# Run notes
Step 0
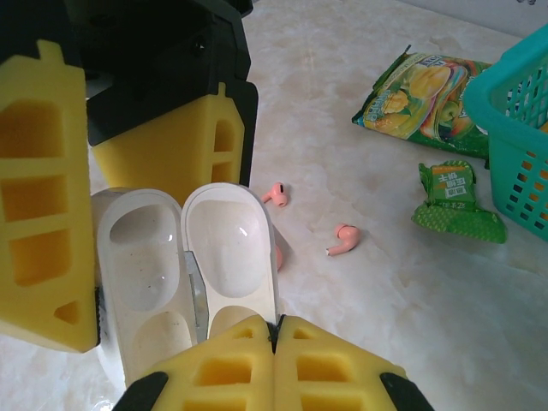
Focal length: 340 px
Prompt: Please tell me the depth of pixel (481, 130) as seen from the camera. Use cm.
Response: 29.6 cm

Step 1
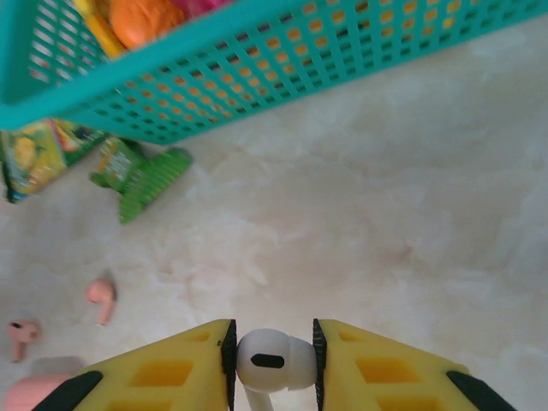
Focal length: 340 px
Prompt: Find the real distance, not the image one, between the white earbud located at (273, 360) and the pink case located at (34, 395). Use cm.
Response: 22.2 cm

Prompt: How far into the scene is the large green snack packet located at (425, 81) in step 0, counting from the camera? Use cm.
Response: 34.1 cm

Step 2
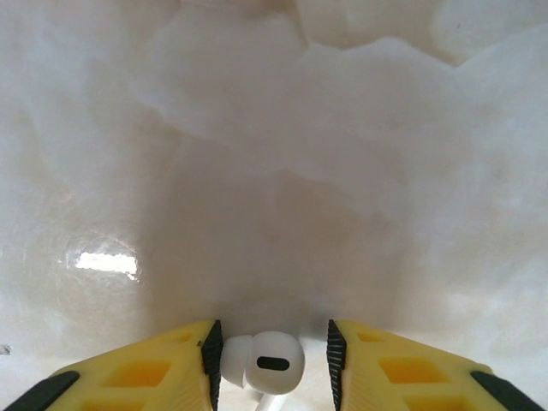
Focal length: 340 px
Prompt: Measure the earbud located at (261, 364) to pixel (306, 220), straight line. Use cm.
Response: 3.7 cm

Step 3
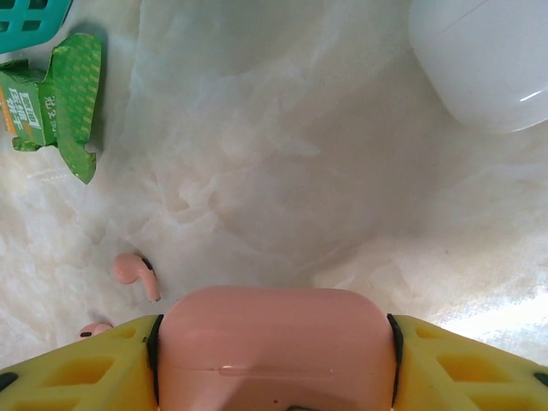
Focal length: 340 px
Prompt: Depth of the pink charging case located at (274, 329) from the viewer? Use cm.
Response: 7.2 cm

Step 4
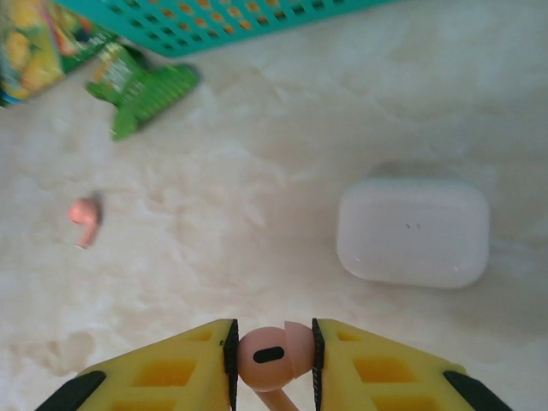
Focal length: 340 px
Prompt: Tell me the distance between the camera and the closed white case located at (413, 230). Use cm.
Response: 13.4 cm

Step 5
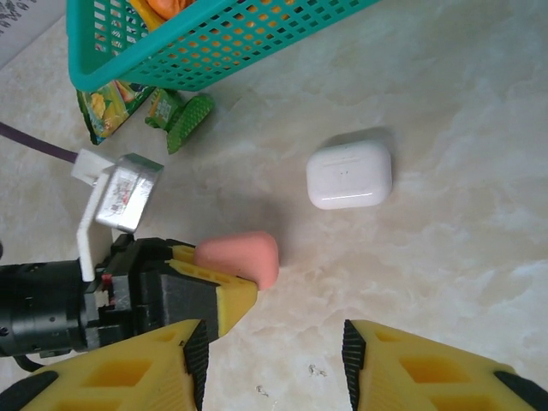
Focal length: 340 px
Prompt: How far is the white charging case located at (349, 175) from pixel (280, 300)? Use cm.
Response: 11.2 cm

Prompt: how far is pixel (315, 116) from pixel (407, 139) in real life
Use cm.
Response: 7.4 cm

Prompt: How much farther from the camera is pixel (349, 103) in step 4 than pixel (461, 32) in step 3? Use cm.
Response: 10.3 cm

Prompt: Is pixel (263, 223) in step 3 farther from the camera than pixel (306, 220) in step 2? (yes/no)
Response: yes

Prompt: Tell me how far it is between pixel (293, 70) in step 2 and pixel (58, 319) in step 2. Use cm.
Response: 8.5 cm

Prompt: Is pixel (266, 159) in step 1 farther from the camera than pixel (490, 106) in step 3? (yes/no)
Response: yes

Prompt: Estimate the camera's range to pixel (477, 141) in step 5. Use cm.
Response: 20.5 cm

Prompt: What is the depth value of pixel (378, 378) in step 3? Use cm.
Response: 7.3 cm

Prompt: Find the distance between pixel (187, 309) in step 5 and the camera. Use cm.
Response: 20.6 cm

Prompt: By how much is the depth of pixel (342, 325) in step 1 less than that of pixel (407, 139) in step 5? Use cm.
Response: 14.4 cm

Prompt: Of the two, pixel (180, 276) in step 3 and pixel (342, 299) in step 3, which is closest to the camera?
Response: pixel (342, 299) in step 3

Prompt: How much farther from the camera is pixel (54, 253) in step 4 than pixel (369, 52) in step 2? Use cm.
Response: 15.8 cm

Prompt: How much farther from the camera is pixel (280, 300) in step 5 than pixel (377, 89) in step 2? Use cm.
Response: 18.9 cm

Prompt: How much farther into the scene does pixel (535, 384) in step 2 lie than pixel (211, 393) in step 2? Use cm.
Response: 2.8 cm

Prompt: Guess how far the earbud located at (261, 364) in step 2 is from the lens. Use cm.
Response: 8.2 cm

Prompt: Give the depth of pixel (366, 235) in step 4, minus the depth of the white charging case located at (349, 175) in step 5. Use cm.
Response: -8.5 cm

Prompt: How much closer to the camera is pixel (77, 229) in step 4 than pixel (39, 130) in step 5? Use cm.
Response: 28.9 cm

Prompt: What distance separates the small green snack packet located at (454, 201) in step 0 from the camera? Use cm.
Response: 26.1 cm

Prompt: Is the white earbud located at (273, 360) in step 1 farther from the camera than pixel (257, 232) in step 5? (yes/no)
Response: no

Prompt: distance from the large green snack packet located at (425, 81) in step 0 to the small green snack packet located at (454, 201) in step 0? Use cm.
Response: 14.8 cm

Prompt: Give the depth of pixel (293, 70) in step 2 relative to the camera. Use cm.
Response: 7.3 cm

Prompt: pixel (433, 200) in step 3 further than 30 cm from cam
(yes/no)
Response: no

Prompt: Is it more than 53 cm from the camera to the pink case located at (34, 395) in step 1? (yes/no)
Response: no

